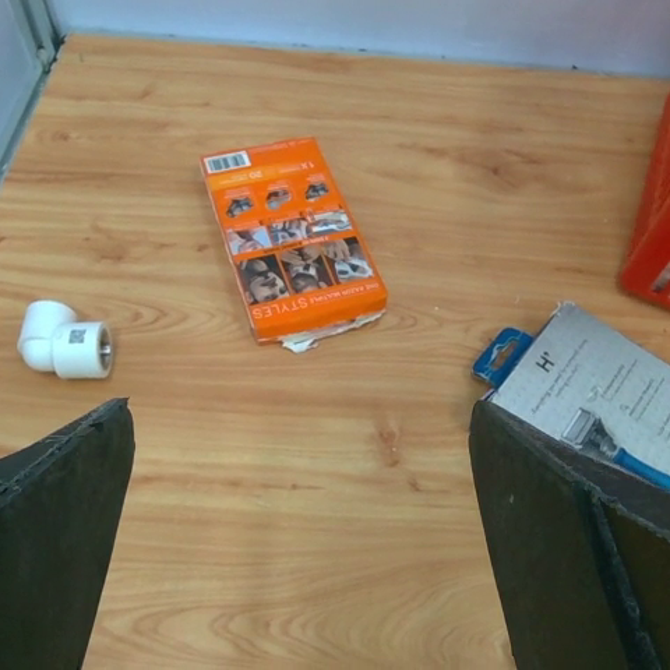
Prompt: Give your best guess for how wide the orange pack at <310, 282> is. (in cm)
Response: 9.9 cm

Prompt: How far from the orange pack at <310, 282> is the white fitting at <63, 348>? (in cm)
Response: Looks like 17.1 cm.

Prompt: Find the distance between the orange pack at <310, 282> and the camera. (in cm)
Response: Approximately 43.2 cm.

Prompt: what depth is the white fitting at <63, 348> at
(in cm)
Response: Roughly 38.4 cm.

